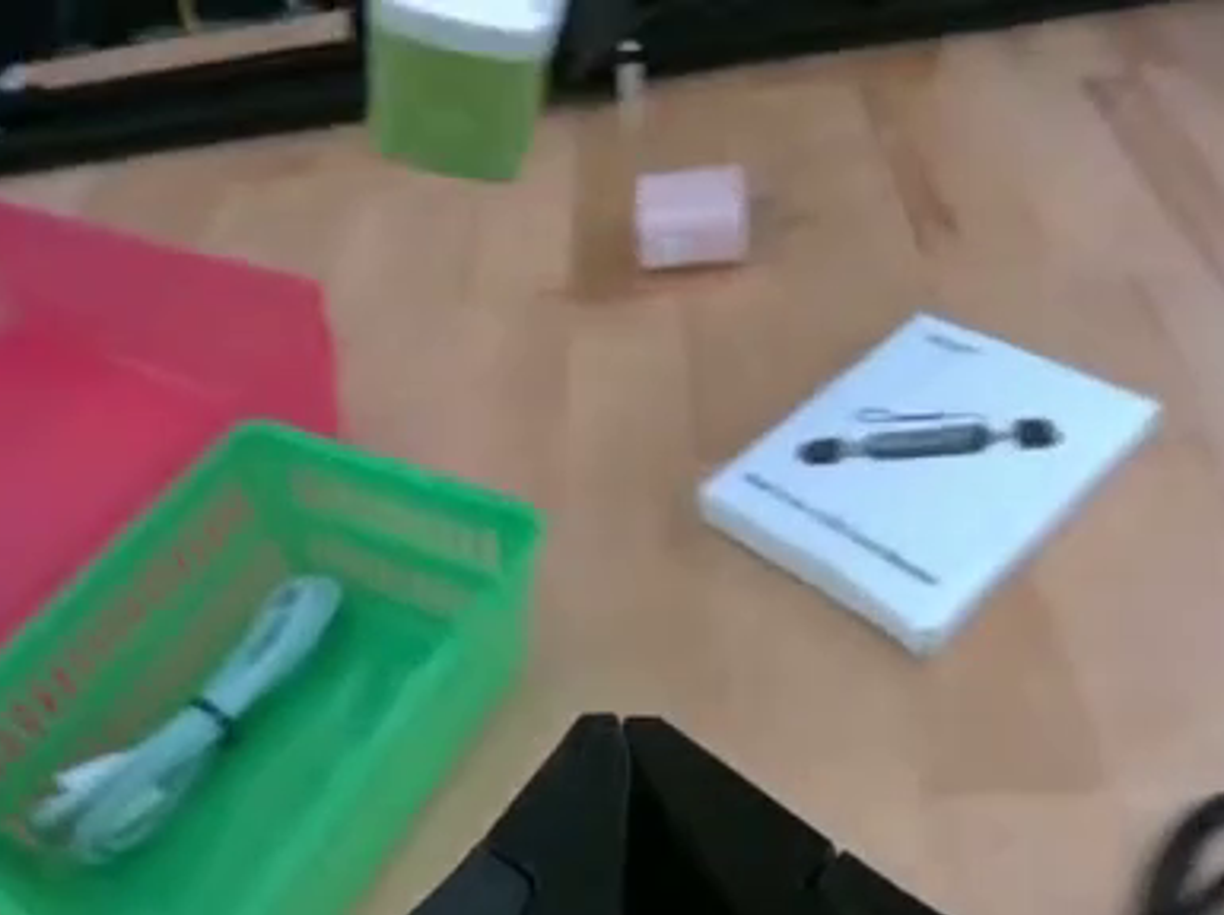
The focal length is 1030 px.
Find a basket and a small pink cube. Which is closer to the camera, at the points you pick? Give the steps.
Basket: pixel (414, 573), depth: about 31.3 cm
Small pink cube: pixel (691, 217), depth: about 41.4 cm
Compare the depths: 31.3 < 41.4
Closer: basket
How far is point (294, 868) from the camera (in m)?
0.219
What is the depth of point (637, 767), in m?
0.090
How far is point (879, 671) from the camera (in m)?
0.287
